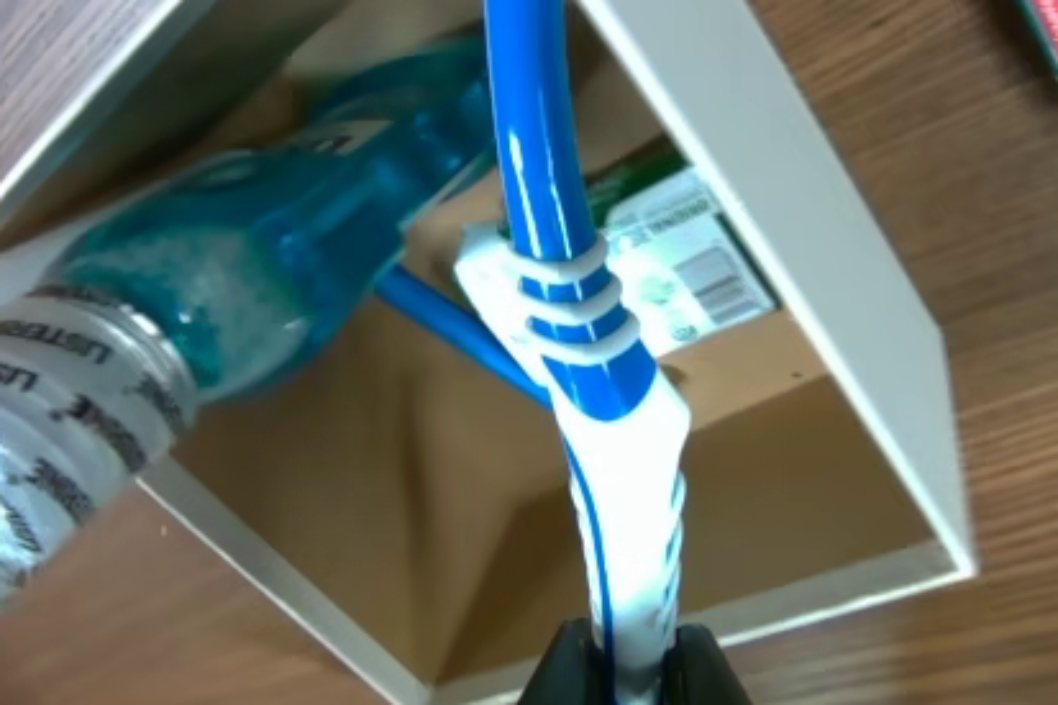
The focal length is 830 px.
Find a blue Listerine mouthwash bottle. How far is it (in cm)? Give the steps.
Position in the image: (203, 290)
Endpoints: (131, 208), (264, 383)
Apparent size = √((264 − 131)² + (383 − 208)²) = 220 px
True size ≈ 3.7 cm
Distance = focal length × true size / apparent size = 830 × 3.7 / 220 = 14.0 cm
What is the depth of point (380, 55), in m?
0.25
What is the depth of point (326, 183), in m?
0.16
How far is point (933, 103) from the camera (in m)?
0.23
